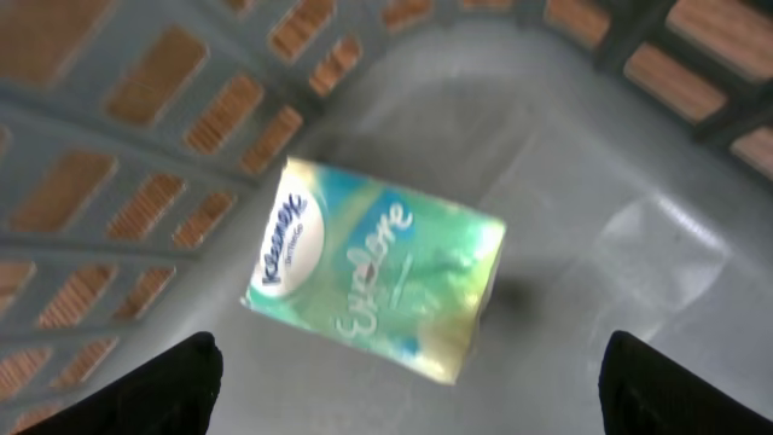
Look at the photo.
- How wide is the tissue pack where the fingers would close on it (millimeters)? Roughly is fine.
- 51 millimetres
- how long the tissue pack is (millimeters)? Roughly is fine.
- 71 millimetres
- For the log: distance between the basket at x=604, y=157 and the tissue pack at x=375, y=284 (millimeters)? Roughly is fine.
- 87 millimetres
